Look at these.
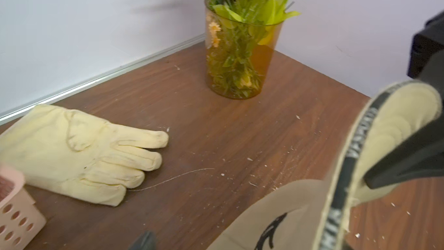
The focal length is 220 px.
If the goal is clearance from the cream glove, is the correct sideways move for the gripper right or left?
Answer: right
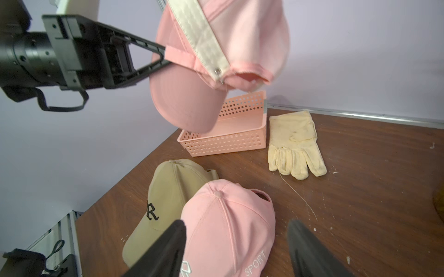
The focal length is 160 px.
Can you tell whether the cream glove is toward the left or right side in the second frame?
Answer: right
